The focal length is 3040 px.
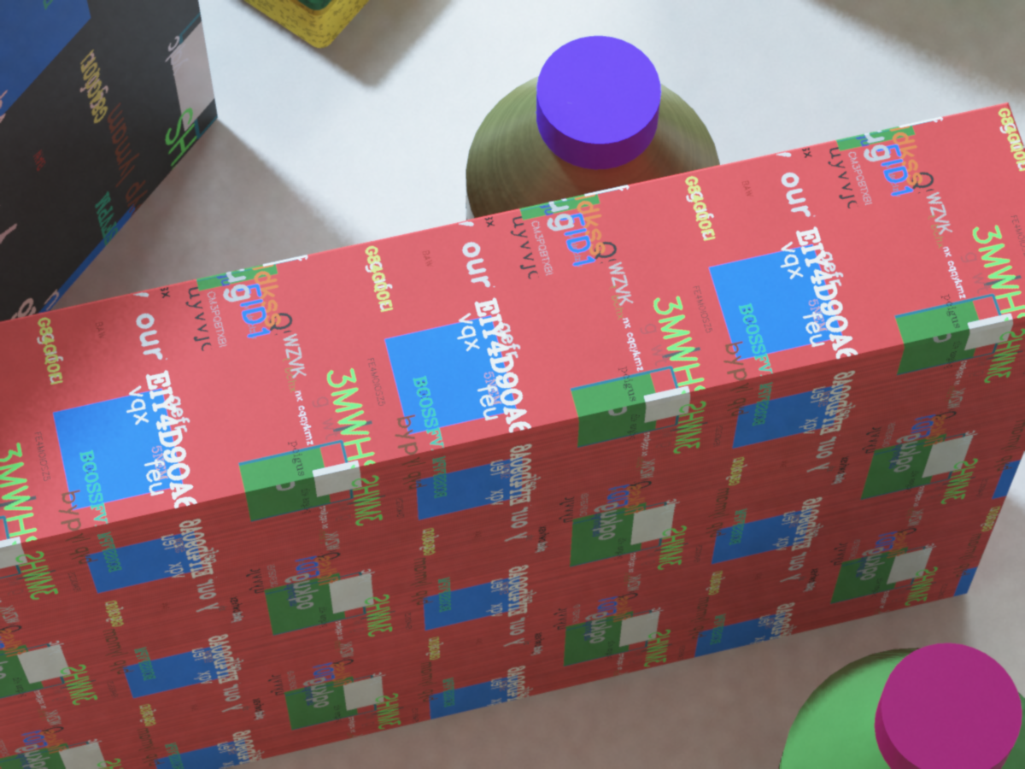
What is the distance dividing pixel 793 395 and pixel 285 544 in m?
0.118

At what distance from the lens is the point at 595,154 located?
0.733 metres

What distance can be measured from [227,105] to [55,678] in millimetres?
234

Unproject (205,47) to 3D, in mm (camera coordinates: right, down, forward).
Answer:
(-87, -95, 860)

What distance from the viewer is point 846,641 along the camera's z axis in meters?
0.831

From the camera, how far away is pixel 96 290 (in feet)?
2.868

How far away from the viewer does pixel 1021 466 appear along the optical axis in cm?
85.3

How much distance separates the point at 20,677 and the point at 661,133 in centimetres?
20.4

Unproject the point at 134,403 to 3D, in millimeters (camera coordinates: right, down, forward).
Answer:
(-82, 4, 661)

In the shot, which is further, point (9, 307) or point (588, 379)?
point (9, 307)

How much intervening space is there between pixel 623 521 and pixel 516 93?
12.4cm

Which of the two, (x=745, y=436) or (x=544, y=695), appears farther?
(x=544, y=695)

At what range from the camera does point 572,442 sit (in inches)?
26.38

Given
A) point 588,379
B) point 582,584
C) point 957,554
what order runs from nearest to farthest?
1. point 588,379
2. point 582,584
3. point 957,554

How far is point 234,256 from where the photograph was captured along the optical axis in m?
0.879

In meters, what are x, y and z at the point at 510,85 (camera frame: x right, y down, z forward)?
(-0.001, -0.089, 0.903)

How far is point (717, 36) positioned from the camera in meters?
0.910

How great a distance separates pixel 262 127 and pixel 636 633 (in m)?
0.202

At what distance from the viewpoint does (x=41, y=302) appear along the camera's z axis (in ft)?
2.829

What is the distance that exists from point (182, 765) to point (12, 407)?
0.174 meters

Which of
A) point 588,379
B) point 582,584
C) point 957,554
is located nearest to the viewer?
point 588,379

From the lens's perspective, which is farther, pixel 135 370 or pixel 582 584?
pixel 582 584

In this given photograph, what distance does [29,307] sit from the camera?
85.7 centimetres
